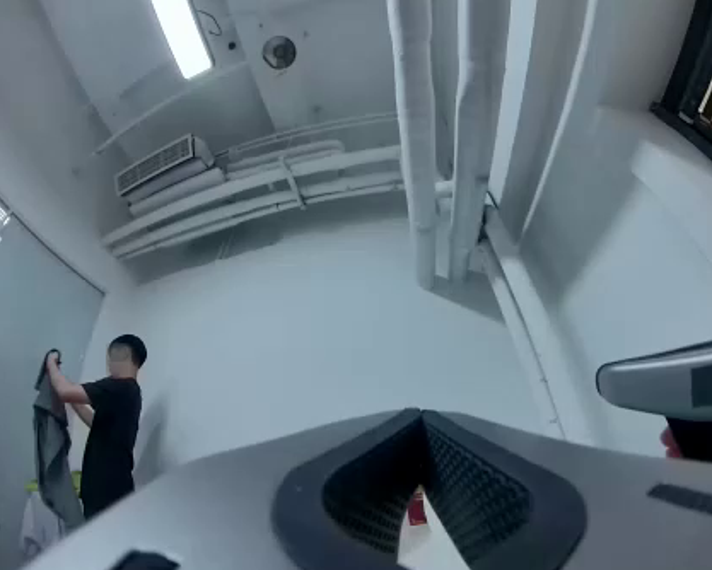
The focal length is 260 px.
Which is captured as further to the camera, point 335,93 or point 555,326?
point 335,93

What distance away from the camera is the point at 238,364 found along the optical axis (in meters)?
1.57

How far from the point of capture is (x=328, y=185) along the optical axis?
5.722 feet

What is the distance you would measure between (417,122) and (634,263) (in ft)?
2.62

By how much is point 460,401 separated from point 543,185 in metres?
1.10

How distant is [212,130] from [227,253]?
1034 millimetres

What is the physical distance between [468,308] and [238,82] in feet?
7.55

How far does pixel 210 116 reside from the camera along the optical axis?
184.2 cm

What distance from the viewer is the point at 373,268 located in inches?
67.37

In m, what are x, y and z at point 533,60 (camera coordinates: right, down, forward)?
(0.529, -0.758, 0.554)

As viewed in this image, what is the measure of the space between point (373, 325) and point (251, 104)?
75.33 inches

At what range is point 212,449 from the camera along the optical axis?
1.31 m

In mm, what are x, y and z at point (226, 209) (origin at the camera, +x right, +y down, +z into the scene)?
(-963, -547, 1846)

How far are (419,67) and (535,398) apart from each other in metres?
1.18

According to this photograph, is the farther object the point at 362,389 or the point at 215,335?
the point at 215,335

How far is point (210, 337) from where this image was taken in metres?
1.73

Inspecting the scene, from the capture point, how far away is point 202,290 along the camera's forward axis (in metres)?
1.98

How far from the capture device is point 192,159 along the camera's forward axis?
1.63 metres

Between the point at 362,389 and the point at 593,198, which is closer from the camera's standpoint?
the point at 593,198

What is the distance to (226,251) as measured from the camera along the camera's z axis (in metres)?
2.16

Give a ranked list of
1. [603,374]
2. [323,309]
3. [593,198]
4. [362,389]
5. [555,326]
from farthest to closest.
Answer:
[323,309]
[362,389]
[555,326]
[593,198]
[603,374]

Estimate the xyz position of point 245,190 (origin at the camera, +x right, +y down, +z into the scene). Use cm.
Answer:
(-83.8, -69.1, 186.6)

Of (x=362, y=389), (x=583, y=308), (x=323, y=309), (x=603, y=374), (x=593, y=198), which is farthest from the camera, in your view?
(x=323, y=309)
